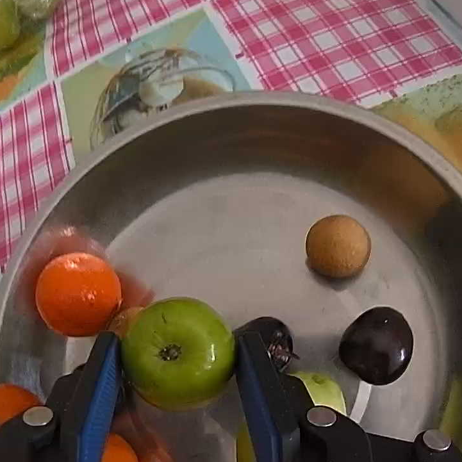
Input: The green apple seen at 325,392 lands on which side, right or left, if the image is flipped side-to-side? Return JSON.
Output: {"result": "left"}
Input: If you average the pixel positions of the green fruit seen at 179,348 and the green apple, is the result to the right or left of the green apple? Return JSON.
Output: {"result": "left"}
